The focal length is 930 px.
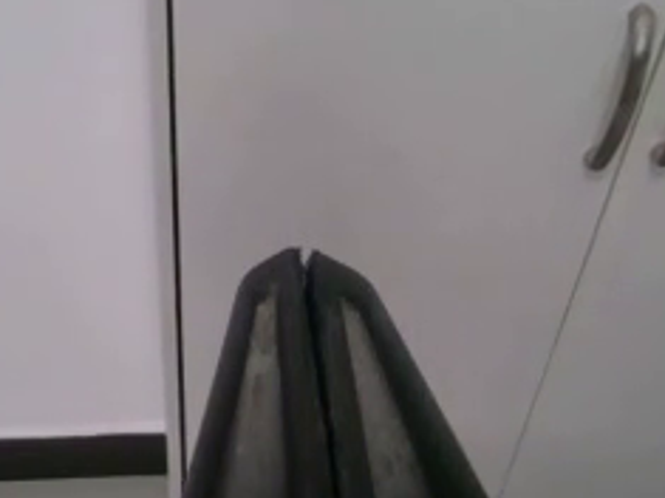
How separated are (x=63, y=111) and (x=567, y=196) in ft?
1.361

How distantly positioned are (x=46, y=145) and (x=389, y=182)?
1.246 ft

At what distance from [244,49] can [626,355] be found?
0.349 metres

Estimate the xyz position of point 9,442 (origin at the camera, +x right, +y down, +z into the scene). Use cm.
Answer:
(-35.6, 21.3, 97.7)

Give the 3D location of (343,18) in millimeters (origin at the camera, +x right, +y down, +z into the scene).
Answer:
(3, -102, 426)

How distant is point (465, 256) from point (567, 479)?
0.266 meters

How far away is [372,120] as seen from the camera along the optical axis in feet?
1.525

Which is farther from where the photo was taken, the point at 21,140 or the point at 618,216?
the point at 21,140

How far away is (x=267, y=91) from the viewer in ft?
1.445

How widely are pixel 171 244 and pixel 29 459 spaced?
62.8 centimetres

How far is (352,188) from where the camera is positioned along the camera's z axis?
1.608 ft

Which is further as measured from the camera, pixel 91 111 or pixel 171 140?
pixel 91 111

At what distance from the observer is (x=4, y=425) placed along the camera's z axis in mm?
964

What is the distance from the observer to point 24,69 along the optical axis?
714mm

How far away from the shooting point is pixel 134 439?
39.58 inches

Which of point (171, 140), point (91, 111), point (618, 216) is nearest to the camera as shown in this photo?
point (171, 140)

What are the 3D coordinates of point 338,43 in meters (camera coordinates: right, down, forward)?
(0.001, -0.093, 0.433)

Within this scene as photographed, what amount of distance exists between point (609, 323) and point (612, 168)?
0.125 meters

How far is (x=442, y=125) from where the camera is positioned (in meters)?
0.478

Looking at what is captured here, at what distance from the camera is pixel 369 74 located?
0.447 metres

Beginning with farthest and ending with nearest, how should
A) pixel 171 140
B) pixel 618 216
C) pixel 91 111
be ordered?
pixel 91 111, pixel 618 216, pixel 171 140

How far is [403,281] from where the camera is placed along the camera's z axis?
0.542 meters
